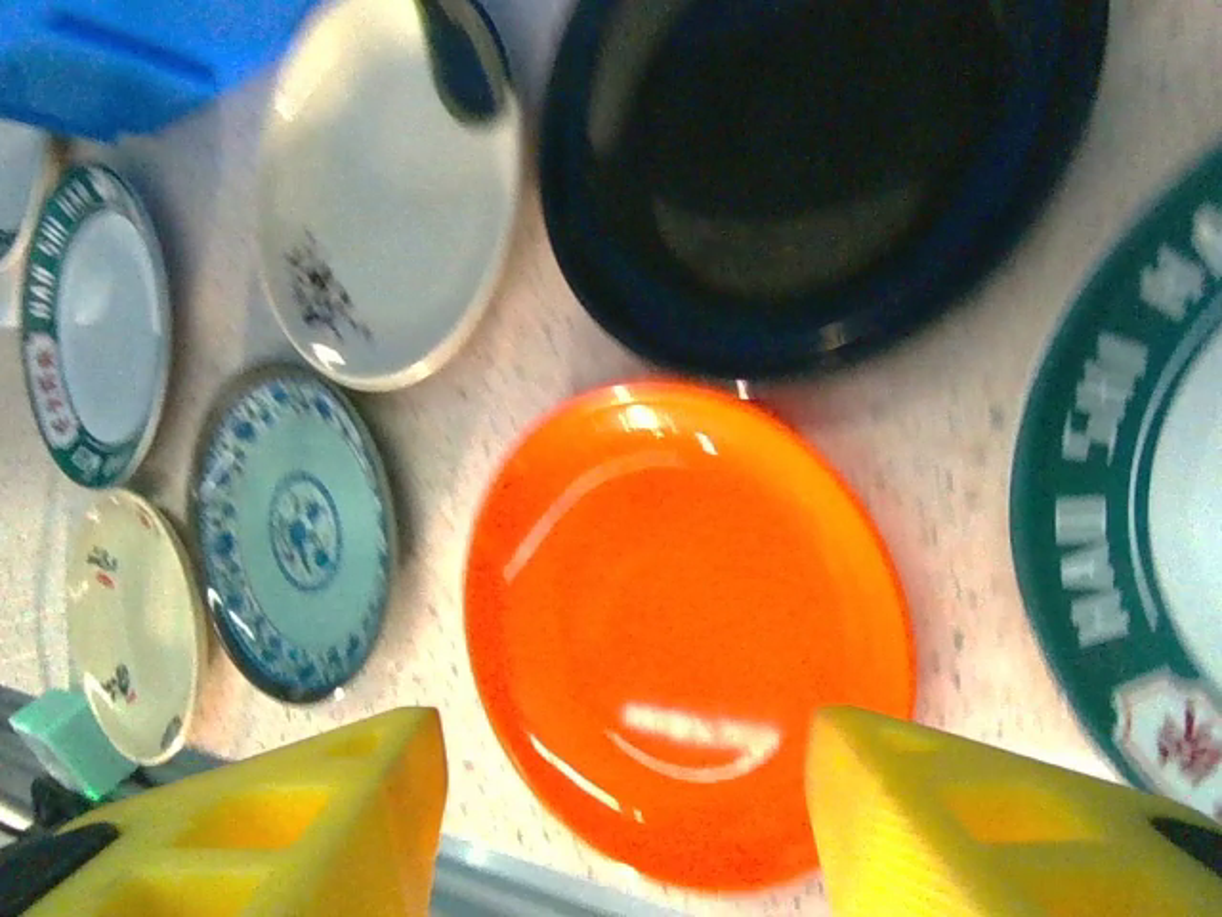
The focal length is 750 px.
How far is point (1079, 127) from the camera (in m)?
0.155
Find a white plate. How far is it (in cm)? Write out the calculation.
Location: (138, 640)
Edge pixels: (126, 492), (146, 763)
Size in pixels = sqrt((146 - 126)**2 + (763 - 492)**2) = 272 px
Physical size ~ 15.0 cm
Distance from the camera = focal length * physical size / size in pixels = 750 * 15.0 / 272 = 41.4 cm
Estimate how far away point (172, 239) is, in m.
0.394
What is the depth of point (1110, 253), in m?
0.154
